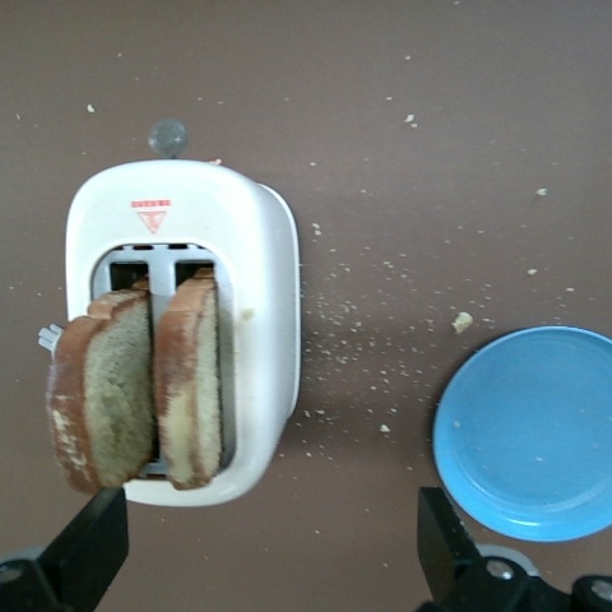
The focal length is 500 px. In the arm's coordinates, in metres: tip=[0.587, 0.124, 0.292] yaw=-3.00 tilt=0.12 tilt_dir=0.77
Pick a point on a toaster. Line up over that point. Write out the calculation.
Toaster: at (263, 306)
Going straight down, the gripper lands at: (325, 328)
Error right in the image ≈ -0.028 m
Error up in the image ≈ 0.043 m
Image right, in the arm's axes = (cos(yaw), sin(yaw)) = (cos(-3.00), sin(-3.00)) = (-0.990, -0.141)
Image up, in the arm's axes = (-sin(yaw), cos(yaw)) = (0.141, -0.990)
Move = error right × image right + error up × image up = -0.028 × (-0.990, -0.141) + 0.043 × (0.141, -0.990) = (0.034, -0.039) m
Goal = tip + move = (0.587, 0.124) + (0.034, -0.039) = (0.621, 0.085) m
Distance to move = √(0.034² + (-0.039)²) = 0.052 m
Lined up before the move (within 0.02 m)? 0.052 ≥ 0.02, so no
